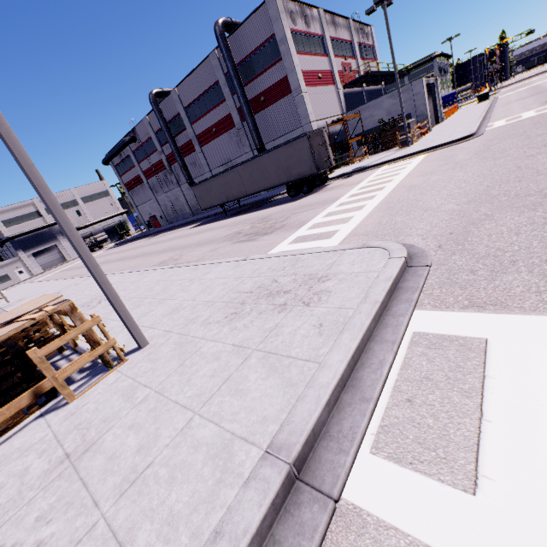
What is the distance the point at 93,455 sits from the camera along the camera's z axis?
3.59 metres

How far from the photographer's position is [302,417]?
2928 millimetres

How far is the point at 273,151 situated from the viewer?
2084cm

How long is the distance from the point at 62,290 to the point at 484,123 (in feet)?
109

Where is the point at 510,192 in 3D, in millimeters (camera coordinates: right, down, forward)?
(6152, -2095, 7094)

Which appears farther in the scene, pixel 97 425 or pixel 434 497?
pixel 97 425

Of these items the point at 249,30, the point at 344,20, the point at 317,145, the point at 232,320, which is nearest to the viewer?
the point at 232,320

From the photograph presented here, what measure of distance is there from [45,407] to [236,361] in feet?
13.2

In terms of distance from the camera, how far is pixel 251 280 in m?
7.36

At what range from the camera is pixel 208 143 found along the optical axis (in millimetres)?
34531

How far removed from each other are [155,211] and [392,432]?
175 feet

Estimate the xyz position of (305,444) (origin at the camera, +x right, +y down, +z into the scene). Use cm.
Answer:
(32, 170, 272)

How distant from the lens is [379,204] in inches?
421

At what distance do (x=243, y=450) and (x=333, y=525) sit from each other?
1037 millimetres

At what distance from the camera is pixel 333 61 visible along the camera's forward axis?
97.4ft

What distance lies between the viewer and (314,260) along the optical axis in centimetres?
706

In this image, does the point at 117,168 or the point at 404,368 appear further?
the point at 117,168

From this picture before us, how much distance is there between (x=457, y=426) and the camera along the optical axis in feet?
8.45

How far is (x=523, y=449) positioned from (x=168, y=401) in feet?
13.3

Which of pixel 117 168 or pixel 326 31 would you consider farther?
pixel 117 168

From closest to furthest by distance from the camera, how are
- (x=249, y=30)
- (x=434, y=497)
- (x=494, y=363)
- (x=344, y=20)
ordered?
(x=434, y=497), (x=494, y=363), (x=249, y=30), (x=344, y=20)

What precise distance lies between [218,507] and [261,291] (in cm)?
440

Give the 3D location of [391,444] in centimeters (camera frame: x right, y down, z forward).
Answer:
(114, 165, 265)
